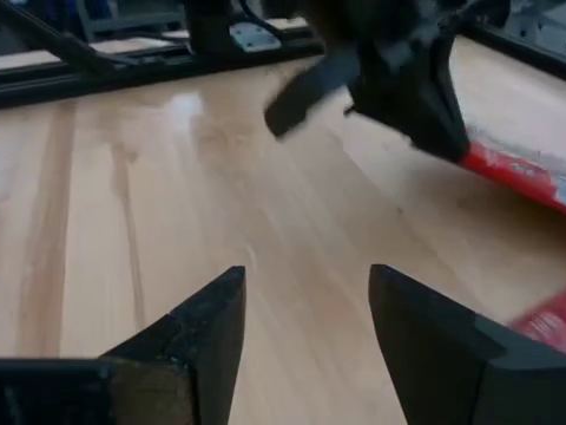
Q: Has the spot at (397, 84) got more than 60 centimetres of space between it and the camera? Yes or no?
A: No.
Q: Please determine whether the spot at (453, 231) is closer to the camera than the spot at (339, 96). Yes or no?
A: Yes.
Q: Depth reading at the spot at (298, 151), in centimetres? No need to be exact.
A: 33 centimetres.
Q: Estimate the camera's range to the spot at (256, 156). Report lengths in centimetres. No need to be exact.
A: 33 centimetres.
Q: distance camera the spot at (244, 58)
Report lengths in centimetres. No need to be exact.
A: 46 centimetres.
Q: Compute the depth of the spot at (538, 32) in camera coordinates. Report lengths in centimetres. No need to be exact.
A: 268 centimetres.
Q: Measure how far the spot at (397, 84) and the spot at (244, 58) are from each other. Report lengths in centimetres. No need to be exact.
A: 28 centimetres.
